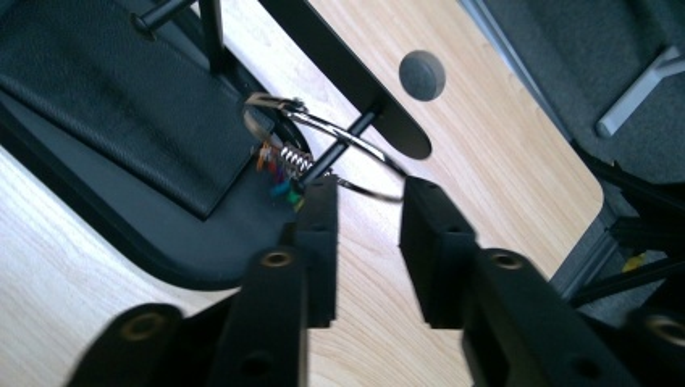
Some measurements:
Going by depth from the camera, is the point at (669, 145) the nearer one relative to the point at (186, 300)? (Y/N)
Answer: N
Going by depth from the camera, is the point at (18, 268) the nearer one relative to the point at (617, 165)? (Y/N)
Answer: Y
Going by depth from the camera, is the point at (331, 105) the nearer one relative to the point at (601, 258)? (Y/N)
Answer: Y
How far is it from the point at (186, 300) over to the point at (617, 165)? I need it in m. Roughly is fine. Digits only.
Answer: 1.5
